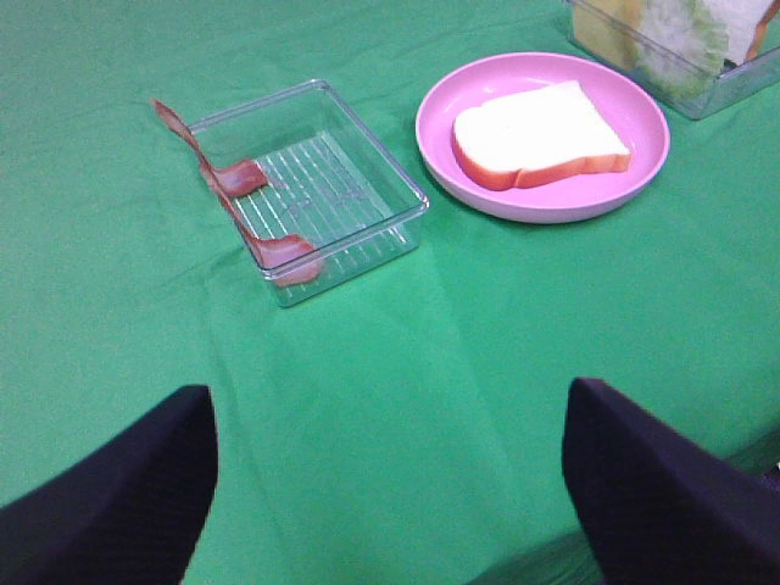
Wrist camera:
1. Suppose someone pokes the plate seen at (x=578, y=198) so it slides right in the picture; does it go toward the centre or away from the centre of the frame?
away from the centre
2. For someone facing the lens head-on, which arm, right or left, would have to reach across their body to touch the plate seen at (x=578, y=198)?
right
